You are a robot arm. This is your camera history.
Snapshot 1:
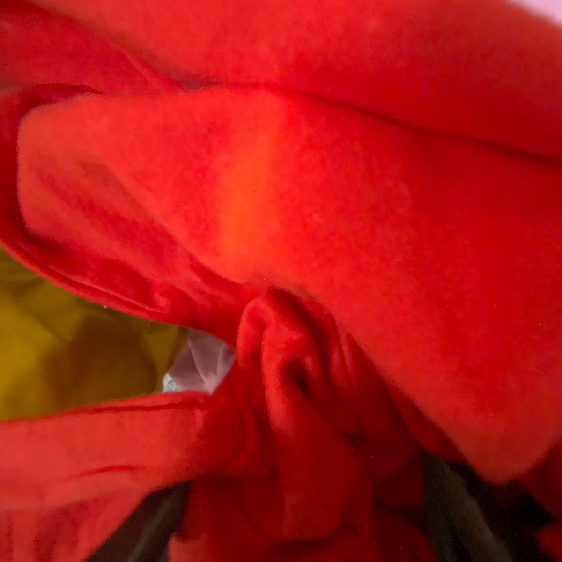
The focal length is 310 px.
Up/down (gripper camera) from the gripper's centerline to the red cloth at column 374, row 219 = up
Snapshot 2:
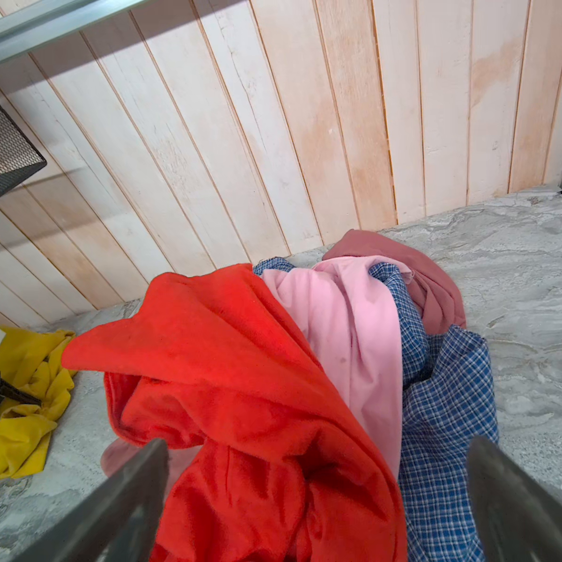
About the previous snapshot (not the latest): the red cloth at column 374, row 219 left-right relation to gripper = right
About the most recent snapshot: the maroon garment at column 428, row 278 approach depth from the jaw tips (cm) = 28.8
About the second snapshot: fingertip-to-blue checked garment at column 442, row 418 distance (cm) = 16.5
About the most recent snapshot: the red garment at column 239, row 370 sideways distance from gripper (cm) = 4.7 left
